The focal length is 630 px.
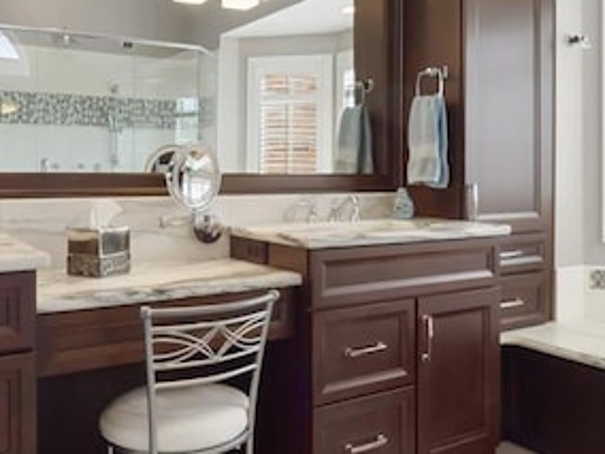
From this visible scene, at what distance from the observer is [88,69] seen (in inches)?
86.5

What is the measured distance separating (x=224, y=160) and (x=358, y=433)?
3.71 ft

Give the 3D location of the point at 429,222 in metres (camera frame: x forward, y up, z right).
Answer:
(2.60, 0.02, 0.52)

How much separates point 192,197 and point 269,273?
501mm

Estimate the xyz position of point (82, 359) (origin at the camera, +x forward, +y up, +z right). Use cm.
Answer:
(171, -35, -60)

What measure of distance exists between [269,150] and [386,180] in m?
0.61

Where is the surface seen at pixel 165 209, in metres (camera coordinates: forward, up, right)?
(2.35, 0.07, -0.52)

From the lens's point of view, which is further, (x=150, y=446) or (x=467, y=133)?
(x=467, y=133)

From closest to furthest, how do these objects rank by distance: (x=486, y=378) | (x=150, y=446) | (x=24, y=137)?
(x=150, y=446) → (x=24, y=137) → (x=486, y=378)

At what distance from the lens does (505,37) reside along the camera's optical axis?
2.78 m

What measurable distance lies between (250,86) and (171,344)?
3.74 feet

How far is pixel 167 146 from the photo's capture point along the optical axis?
236 centimetres

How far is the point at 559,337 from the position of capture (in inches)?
110

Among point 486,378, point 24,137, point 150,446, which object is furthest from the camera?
point 486,378

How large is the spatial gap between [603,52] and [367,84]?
4.19 ft

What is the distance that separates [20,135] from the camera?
2.08 meters

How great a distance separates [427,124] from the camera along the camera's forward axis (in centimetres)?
265

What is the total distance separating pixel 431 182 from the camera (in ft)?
8.76

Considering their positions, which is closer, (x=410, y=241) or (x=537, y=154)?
(x=410, y=241)

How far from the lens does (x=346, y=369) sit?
213cm

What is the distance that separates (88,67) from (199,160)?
1.70 feet

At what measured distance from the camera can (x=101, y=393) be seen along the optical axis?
89.6 inches

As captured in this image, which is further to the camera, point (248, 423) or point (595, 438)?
point (595, 438)
